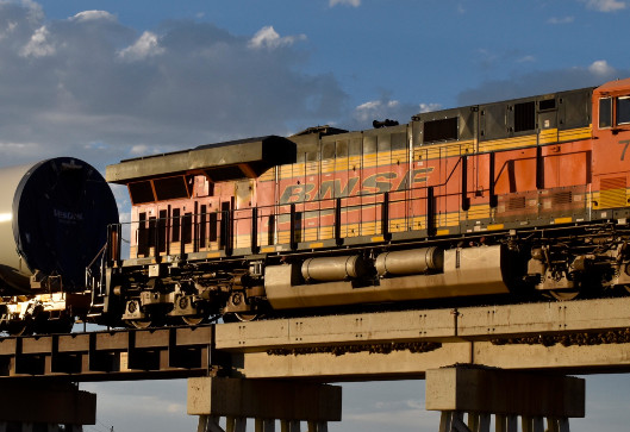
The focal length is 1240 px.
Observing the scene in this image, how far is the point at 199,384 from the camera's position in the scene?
24.5 m

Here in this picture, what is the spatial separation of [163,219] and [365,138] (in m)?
5.61

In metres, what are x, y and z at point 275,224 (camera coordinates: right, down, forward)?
(-0.82, 0.17, 25.68)

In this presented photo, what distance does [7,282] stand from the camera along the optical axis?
102 ft

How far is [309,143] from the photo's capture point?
26.2 meters

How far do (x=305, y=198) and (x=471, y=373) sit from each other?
6403 millimetres

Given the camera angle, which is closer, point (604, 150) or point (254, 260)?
point (604, 150)

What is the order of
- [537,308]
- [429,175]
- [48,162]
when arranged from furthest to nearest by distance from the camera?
[48,162]
[429,175]
[537,308]

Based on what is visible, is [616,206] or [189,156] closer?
[616,206]

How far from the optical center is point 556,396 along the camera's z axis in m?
22.2

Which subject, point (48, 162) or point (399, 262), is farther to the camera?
point (48, 162)

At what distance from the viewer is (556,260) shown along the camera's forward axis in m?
21.6

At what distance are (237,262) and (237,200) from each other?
4.85 ft

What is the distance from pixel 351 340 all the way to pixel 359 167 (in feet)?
13.8

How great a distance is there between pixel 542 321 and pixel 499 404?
203 centimetres

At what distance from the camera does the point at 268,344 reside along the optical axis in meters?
23.6

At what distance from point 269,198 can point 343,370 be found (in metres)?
4.75

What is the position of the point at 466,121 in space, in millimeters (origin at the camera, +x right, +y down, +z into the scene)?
(2858, -1777, 23575)

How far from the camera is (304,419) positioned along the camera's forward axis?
25.6m

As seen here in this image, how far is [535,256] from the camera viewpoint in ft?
71.1

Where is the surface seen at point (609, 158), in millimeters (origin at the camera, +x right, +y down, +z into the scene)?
(4970, -963, 21134)

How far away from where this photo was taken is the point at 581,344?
20162 millimetres

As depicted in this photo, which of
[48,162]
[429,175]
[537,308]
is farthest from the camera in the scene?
[48,162]
